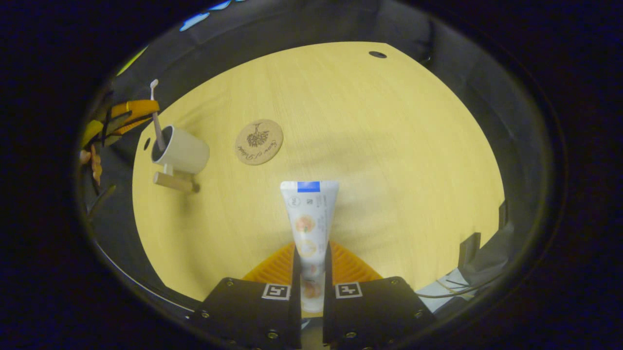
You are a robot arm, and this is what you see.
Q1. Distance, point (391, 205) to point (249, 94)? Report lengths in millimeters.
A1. About 427 mm

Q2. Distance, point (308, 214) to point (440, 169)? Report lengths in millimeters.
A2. About 279 mm

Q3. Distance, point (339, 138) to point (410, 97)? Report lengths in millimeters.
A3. About 223 mm

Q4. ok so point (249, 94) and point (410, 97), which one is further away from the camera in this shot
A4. Point (249, 94)

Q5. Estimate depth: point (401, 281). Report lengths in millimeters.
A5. About 62 mm

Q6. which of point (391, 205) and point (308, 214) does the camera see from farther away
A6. Point (391, 205)

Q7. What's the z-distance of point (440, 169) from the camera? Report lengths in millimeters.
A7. About 221 mm

